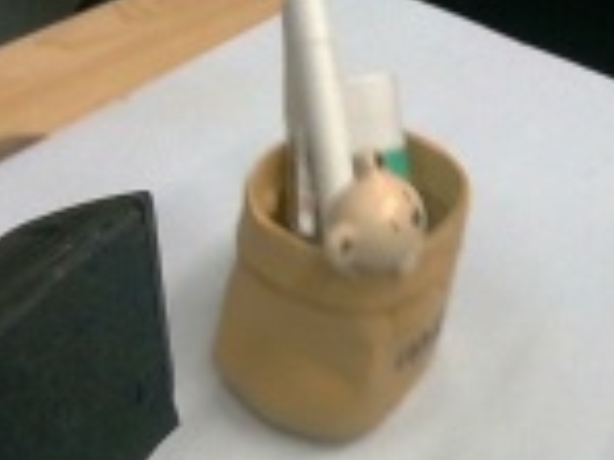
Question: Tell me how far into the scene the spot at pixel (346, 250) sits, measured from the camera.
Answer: 25.0 cm

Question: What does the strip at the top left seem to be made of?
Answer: Light-coloured wood

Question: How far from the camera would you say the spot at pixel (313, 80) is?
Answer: 27.4 cm

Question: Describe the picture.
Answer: A tan, sack-shaped holder with a small face figure on its rim holds a few whitish items on a pale surface, with a dark object at the left.

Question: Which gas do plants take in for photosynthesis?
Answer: Carbon dioxide

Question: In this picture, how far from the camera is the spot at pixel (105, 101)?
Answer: 48.6 cm

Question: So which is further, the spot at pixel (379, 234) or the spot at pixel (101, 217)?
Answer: The spot at pixel (379, 234)

